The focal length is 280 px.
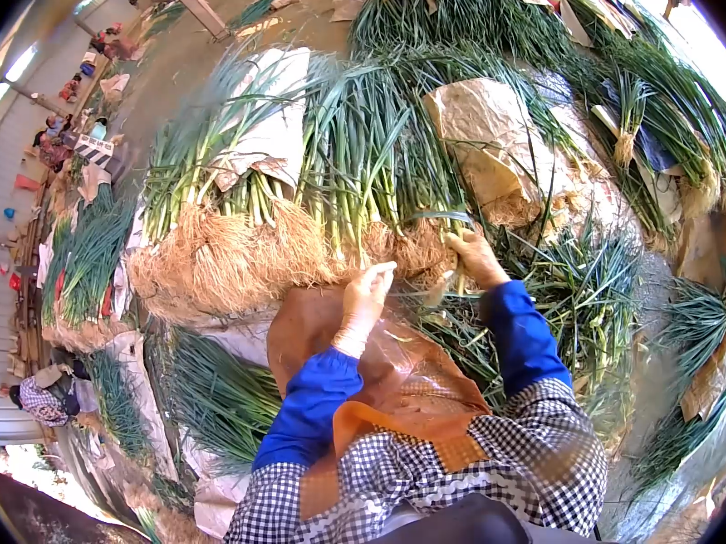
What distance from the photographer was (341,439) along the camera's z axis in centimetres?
29.0

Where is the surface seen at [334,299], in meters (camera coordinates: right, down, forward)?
(-0.055, 0.054, 0.541)

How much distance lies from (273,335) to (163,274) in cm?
30.2

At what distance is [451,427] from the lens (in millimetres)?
289

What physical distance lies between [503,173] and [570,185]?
236 millimetres

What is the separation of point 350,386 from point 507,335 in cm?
27.6

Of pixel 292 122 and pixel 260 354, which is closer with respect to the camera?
pixel 292 122

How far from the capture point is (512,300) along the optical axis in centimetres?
41.6

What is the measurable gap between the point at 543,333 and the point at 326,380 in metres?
0.363

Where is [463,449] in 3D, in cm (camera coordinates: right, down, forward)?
(10.8, 19.0, 23.9)

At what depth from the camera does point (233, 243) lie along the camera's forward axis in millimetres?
465

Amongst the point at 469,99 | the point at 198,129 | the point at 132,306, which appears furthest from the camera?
the point at 132,306

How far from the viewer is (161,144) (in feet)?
1.604

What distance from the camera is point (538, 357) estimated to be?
0.373 m

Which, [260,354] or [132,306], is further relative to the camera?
[132,306]

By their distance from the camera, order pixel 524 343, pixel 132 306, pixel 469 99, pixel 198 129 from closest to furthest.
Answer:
pixel 524 343 < pixel 198 129 < pixel 469 99 < pixel 132 306

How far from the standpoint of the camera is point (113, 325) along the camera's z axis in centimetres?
114.6

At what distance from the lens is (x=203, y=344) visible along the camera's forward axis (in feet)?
3.064

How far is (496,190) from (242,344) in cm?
93.6

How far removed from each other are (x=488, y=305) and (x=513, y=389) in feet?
0.523

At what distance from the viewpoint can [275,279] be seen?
1.731 feet

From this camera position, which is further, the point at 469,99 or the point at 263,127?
the point at 469,99

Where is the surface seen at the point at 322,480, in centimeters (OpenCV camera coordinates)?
(-4.3, 22.6, 23.7)
